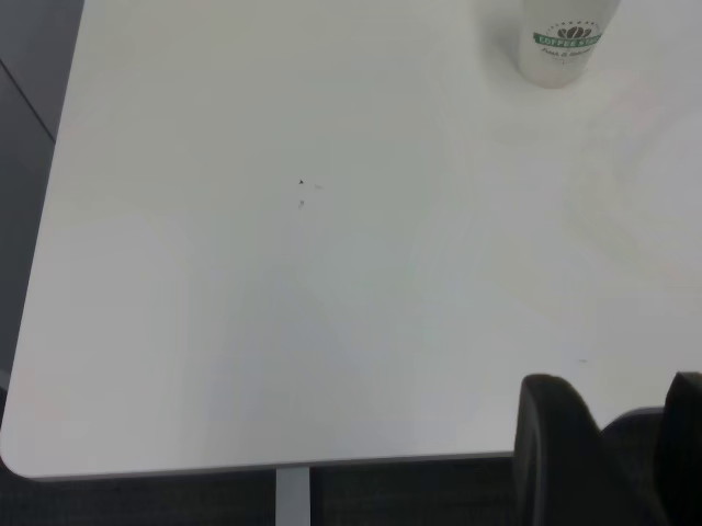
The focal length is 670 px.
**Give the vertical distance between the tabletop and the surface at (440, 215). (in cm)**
Its height is 0.0cm.

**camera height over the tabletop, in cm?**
It's 47.7cm up.

